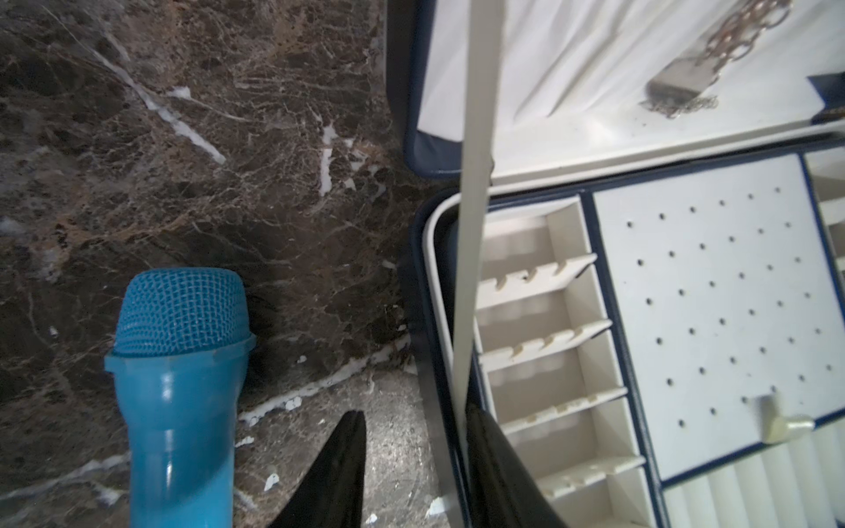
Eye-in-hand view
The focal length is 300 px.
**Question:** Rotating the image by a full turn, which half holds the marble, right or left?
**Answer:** Left.

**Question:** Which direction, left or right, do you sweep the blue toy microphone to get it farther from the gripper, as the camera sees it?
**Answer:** Left.

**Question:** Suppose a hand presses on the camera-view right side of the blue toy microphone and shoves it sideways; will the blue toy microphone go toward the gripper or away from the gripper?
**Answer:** Away from the gripper.

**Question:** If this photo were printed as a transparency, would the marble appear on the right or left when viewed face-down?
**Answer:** Right.

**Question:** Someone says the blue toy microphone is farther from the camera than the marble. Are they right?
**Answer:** No.

